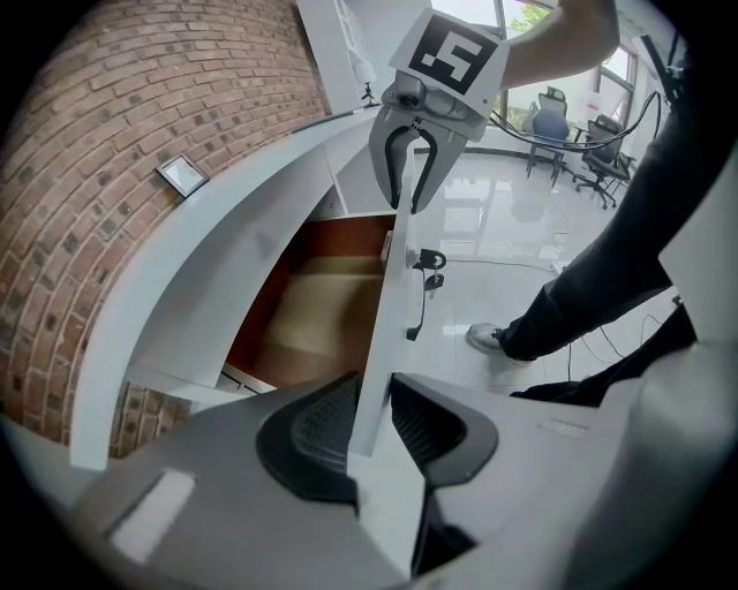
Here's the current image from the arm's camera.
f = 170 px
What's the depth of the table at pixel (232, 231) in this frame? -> Maybe 10.8 cm.
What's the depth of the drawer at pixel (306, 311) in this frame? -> Maybe 28.6 cm.
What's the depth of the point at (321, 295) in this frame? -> Maybe 30.1 cm.
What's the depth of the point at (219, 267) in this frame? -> Maybe 10.2 cm.
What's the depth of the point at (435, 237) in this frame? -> Maybe 102.0 cm.
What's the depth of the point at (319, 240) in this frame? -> Maybe 33.6 cm.
